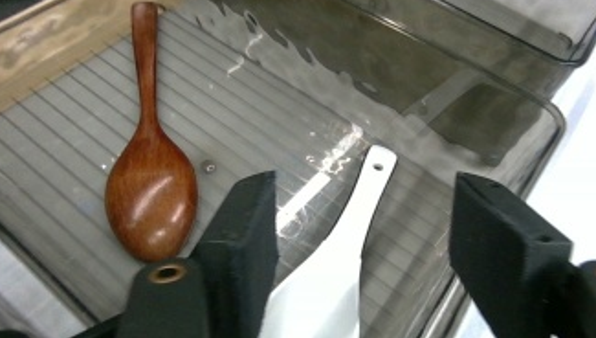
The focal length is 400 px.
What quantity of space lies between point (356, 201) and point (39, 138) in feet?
0.567

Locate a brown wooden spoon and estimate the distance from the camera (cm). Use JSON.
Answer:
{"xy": [151, 186], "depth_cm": 19.4}

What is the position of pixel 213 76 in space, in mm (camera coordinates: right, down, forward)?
(-51, -57, 250)

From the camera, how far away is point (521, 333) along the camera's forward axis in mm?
70

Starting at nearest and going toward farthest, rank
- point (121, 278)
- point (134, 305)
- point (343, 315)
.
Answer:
1. point (134, 305)
2. point (343, 315)
3. point (121, 278)

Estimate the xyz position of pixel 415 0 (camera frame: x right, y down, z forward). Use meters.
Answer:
(0.054, -0.076, 0.179)

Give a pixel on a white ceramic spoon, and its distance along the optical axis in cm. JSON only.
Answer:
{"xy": [327, 309], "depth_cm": 16.2}

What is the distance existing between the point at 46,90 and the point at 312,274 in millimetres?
190

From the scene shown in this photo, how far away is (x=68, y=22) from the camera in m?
0.248

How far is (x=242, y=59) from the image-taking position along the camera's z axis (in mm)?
258

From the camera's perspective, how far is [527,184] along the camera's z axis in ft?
0.419

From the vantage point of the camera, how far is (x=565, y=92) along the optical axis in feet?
0.830

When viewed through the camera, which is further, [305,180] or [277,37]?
[277,37]

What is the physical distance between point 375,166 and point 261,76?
0.304ft

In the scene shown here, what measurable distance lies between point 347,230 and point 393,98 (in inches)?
2.85

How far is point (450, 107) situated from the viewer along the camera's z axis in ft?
0.598

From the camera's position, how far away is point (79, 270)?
187mm

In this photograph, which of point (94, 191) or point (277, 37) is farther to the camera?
point (277, 37)

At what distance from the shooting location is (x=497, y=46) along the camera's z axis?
0.164 meters
